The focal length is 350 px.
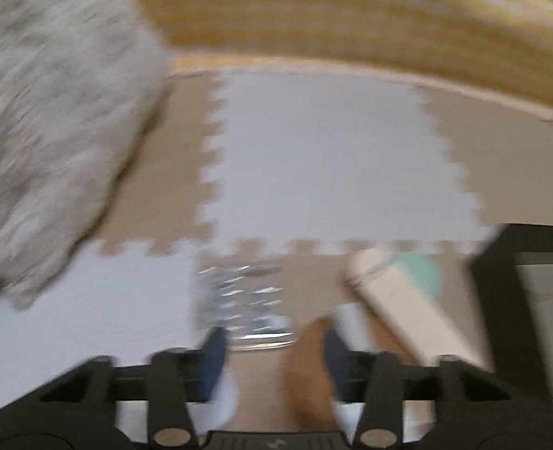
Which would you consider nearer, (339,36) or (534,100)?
(339,36)

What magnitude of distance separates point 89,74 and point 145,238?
15.0cm

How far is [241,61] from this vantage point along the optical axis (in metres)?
0.45

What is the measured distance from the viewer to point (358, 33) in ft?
1.36

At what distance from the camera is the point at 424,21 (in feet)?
1.24

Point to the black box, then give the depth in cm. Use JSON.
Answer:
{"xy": [501, 311], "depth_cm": 23.1}

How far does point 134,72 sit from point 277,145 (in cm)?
16.6

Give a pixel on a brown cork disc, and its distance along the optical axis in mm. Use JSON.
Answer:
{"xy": [309, 372], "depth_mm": 225}

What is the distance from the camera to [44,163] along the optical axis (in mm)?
214

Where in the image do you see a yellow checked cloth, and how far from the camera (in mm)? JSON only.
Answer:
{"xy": [346, 7], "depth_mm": 371}

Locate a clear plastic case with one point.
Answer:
(243, 306)

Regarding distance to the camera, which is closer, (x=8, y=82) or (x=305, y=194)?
(x=8, y=82)

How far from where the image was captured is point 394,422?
0.204 ft

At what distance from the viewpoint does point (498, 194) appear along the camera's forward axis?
0.36m

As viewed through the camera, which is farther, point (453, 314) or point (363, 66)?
point (363, 66)

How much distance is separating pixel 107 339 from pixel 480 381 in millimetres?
245

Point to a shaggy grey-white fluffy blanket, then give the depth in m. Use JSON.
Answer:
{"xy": [10, 124], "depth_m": 0.179}

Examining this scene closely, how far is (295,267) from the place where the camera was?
28.2 centimetres

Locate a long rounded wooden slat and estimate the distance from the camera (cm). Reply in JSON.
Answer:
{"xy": [412, 320], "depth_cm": 23.6}

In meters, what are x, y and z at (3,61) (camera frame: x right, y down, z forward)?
(-0.183, -0.117, 0.163)

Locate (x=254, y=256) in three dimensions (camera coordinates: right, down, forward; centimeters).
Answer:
(-1.8, 2.6, 28.4)

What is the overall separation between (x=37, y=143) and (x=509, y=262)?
363mm

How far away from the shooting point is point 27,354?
0.704 ft
